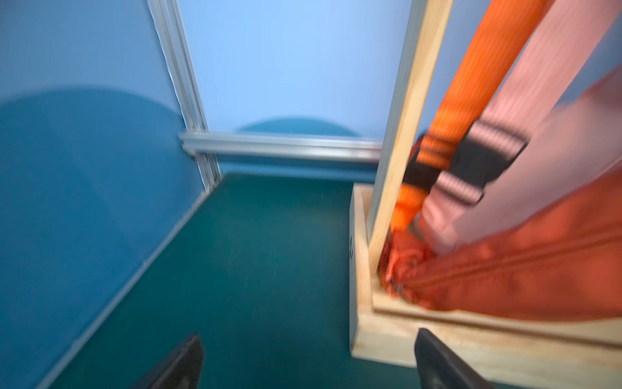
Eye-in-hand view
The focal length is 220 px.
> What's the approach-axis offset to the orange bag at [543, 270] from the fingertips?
36 millimetres
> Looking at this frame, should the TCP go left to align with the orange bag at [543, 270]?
No
